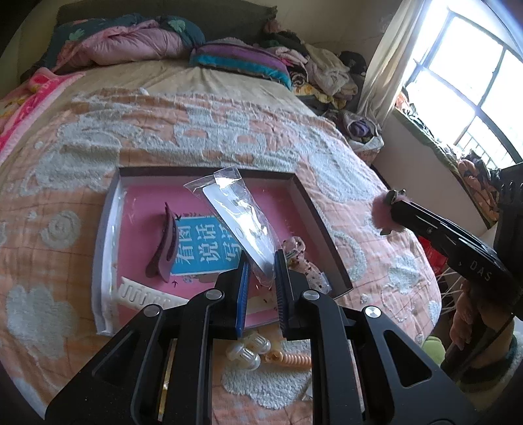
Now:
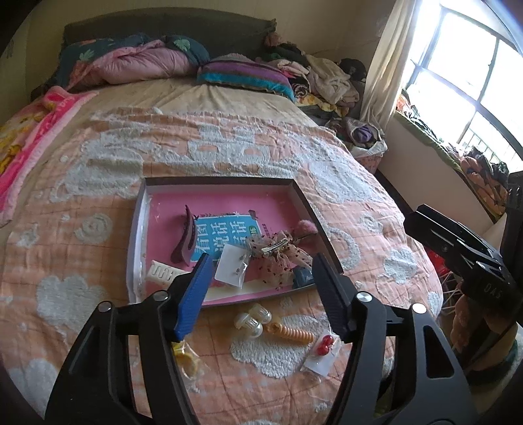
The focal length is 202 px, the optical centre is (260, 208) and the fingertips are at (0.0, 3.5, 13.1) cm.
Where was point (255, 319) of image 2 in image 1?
[252, 351]
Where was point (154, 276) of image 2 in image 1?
[124, 299]
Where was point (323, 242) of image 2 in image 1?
[328, 249]
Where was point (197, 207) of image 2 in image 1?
[180, 204]
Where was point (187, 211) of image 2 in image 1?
[166, 210]
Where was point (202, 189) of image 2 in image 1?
[187, 181]
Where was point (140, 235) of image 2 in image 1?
[110, 239]
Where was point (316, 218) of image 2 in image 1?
[321, 220]
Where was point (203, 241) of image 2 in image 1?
[186, 249]
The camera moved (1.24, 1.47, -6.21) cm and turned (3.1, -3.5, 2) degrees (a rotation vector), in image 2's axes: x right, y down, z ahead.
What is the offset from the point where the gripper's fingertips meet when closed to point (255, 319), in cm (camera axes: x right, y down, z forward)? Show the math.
In image 1: (252, 351)
Lens distortion: too large to triangulate
Depth by eye ≈ 22.0 cm
Right of the camera ≈ -0.6 cm
Down from the camera ≈ 13.6 cm
From the fingertips = (right, down, depth) - fingertips = (-0.6, 13.6, 22.0) - (0.0, 3.5, 13.1) = (-0.6, 10.1, 8.9) cm
Between the fingers? no
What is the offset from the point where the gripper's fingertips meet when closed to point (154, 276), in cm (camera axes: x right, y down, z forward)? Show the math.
In image 1: (124, 299)
Lens distortion: too large to triangulate
Depth by eye ≈ 20.5 cm
Right of the camera ≈ -12.6 cm
Down from the camera ≈ 8.1 cm
From the fingertips = (right, down, depth) - fingertips = (-12.6, 8.1, 20.5) - (0.0, 3.5, 13.1) = (-12.6, 4.6, 7.4) cm
Between the fingers? no
